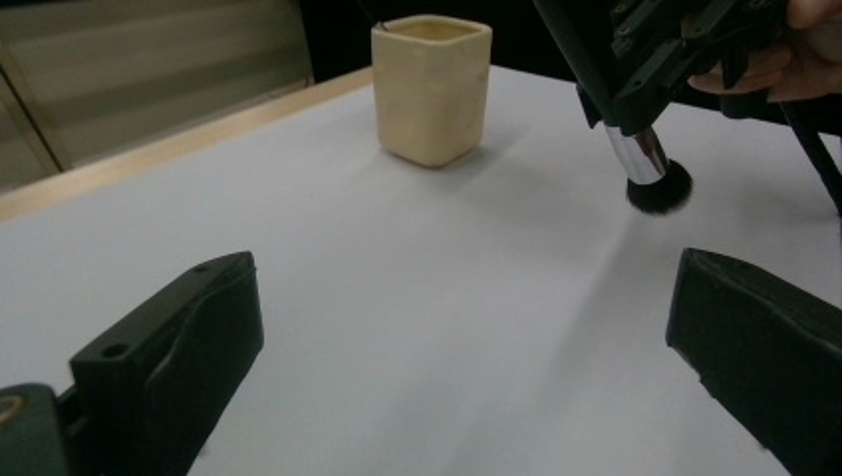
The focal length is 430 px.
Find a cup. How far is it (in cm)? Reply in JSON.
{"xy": [431, 48], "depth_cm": 31.8}
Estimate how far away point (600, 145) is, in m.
0.43
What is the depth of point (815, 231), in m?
0.32
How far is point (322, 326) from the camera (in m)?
0.24
